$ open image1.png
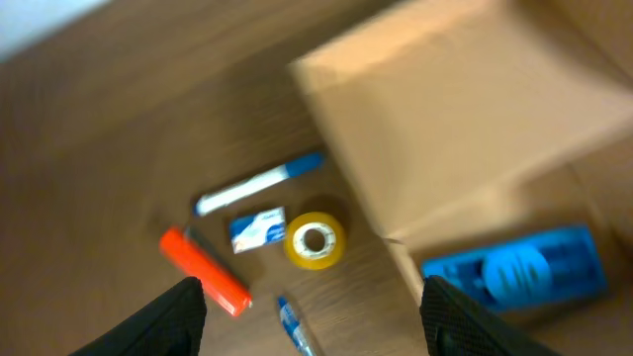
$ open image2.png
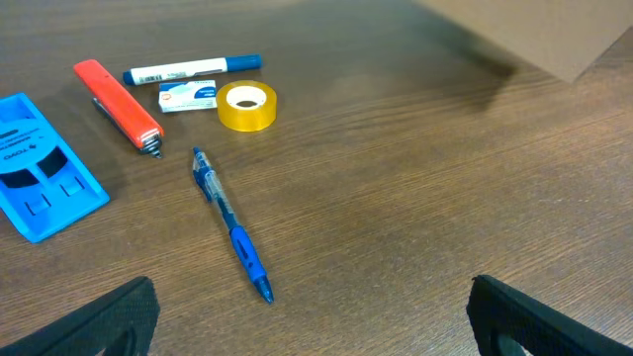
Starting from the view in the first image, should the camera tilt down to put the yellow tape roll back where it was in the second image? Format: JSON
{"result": "yes"}
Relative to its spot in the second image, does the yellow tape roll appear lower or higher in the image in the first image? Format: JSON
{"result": "lower"}
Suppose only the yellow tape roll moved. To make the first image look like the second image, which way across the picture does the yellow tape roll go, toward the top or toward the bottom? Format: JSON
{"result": "toward the top"}
